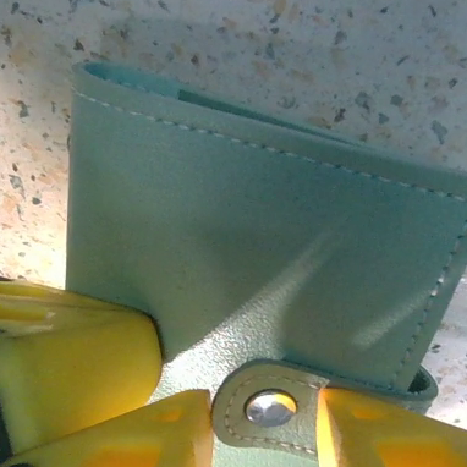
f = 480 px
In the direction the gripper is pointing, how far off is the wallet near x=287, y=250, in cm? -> 0.7 centimeters
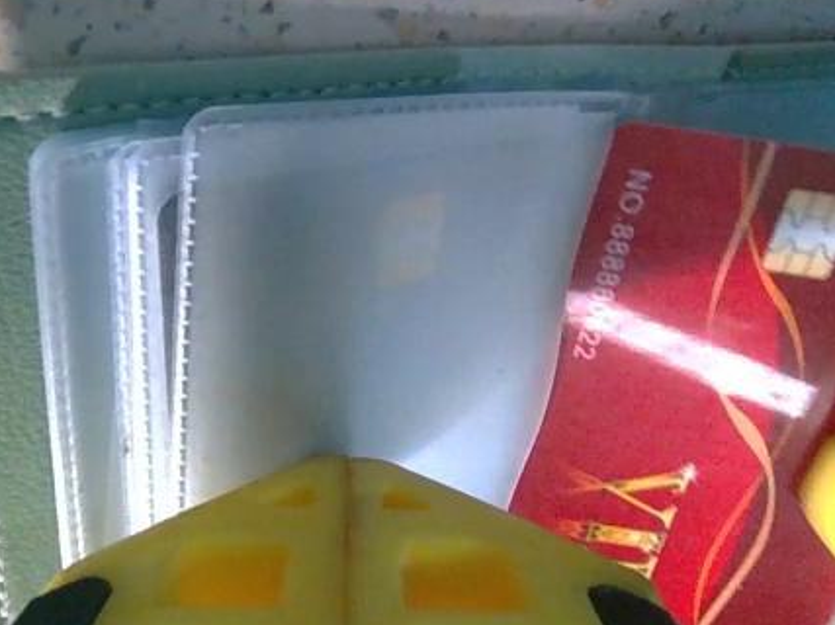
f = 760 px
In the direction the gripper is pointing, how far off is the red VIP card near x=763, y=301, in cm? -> 1.5 centimeters
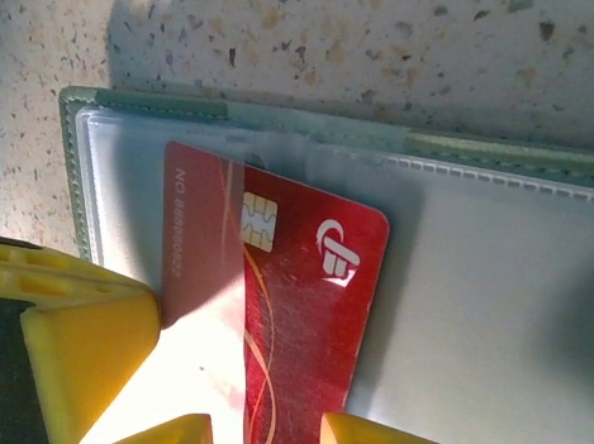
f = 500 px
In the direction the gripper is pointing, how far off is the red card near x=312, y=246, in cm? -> 1.7 centimeters
